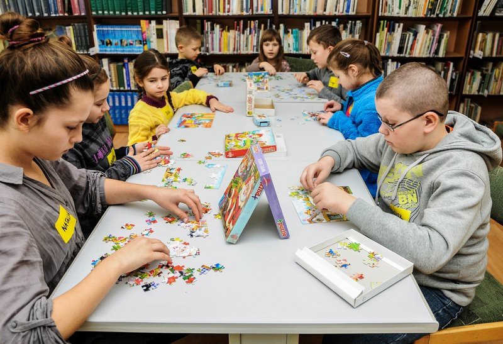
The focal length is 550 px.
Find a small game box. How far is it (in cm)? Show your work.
Position in the image: (354, 266)
Opposite edges: (295, 256), (409, 273)
Size in pixels = √((409 - 295)² + (273 - 256)²) = 115 px
Real size ≈ 22.2 cm
Distance from the camera = focal length × real size / size in pixels = 550 × 22.2 / 115 = 106.2 cm
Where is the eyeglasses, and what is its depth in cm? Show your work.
Position in the image: (407, 121)
Opposite edges: (385, 124), (443, 114)
Size in pixels = √((443 - 385)² + (124 - 114)²) = 59 px
Real size ≈ 13.4 cm
Distance from the camera = focal length × real size / size in pixels = 550 × 13.4 / 59 = 124.9 cm
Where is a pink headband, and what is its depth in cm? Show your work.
Position in the image: (59, 83)
Opposite edges: (29, 94), (88, 72)
Size in pixels = √((88 - 29)² + (94 - 72)²) = 63 px
Real size ≈ 11.7 cm
Distance from the camera = focal length × real size / size in pixels = 550 × 11.7 / 63 = 102.1 cm
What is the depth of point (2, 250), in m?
0.902
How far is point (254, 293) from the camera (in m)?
1.006
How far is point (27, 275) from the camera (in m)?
0.914
